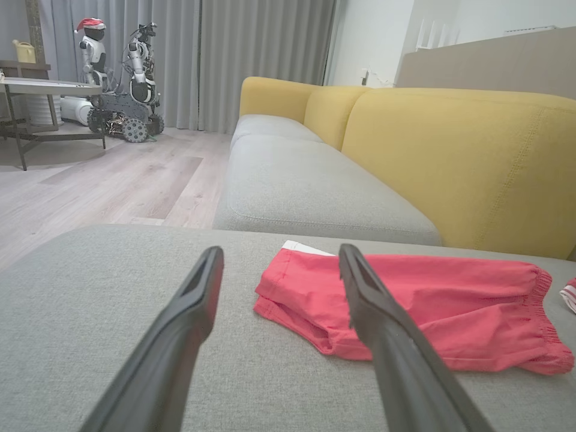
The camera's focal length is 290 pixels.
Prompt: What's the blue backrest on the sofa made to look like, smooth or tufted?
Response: The sofa's backrest is yellow, not blue, and it looks smooth.

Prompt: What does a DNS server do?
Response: It translates domain names into IP addresses.

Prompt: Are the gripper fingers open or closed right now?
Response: Open

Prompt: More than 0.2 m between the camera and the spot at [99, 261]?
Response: yes

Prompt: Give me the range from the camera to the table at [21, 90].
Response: The camera is separated from the table at [21, 90] by 1.45 m.

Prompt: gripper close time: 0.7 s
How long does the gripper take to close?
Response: The gripper takes 0.7 s to close.

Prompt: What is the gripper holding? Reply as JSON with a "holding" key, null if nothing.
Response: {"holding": null}

